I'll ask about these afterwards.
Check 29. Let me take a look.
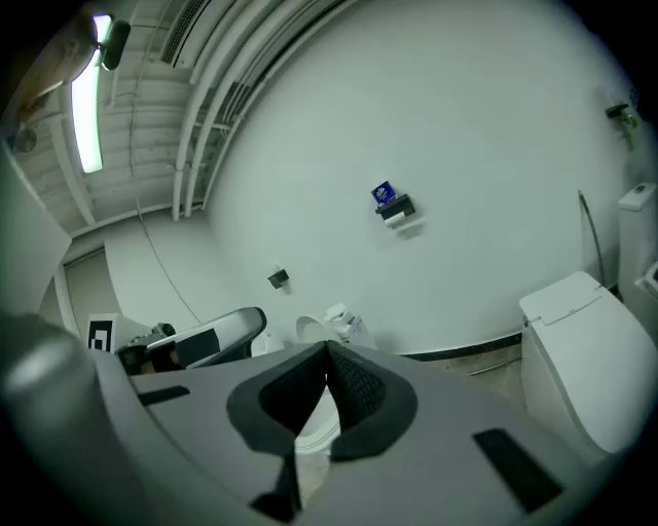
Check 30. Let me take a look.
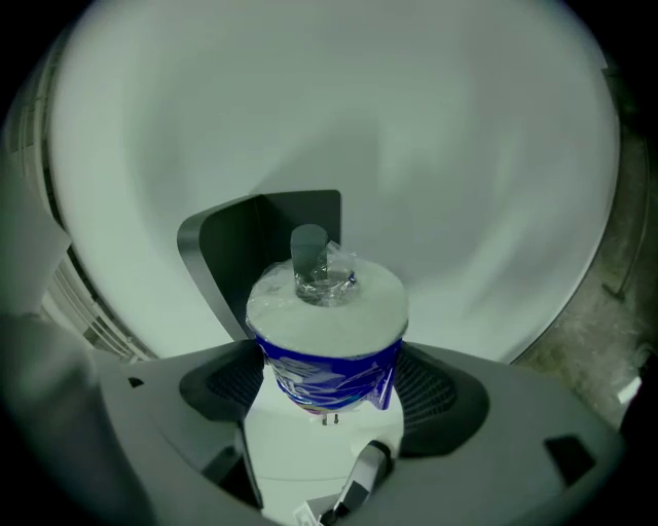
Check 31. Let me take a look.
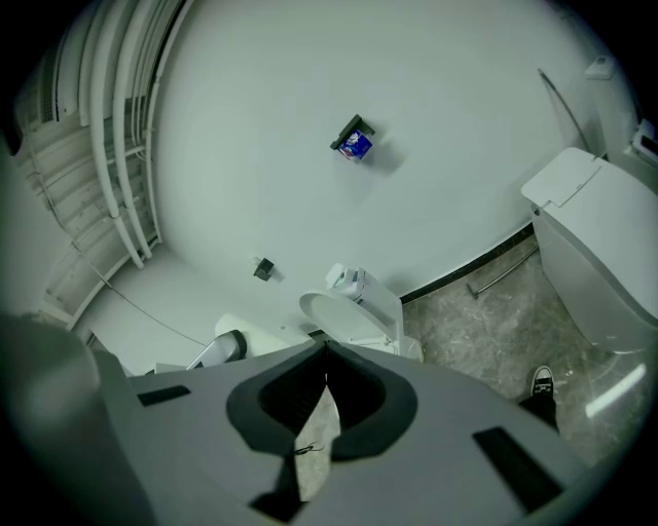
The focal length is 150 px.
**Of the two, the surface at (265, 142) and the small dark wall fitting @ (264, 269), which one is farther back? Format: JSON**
{"value": "small dark wall fitting @ (264, 269)"}

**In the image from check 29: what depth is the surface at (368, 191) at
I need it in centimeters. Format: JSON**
{"value_cm": 80}

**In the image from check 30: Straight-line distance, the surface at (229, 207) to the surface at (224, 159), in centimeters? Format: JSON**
{"value_cm": 7}

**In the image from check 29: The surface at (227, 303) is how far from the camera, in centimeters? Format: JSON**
{"value_cm": 188}

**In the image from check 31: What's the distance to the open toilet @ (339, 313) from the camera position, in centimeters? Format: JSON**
{"value_cm": 72}

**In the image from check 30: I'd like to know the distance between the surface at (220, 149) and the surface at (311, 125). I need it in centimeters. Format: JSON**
{"value_cm": 9}

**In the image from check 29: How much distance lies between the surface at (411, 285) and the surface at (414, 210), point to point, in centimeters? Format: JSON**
{"value_cm": 42}

